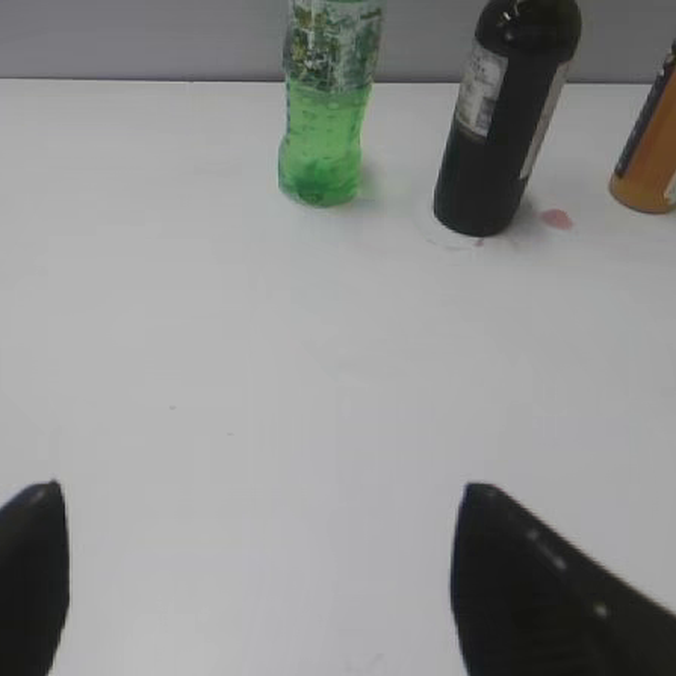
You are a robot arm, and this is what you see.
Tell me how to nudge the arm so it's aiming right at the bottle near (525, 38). 15.8 cm to the right / 8.5 cm up.
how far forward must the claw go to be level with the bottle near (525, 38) Approx. 36.9 cm.
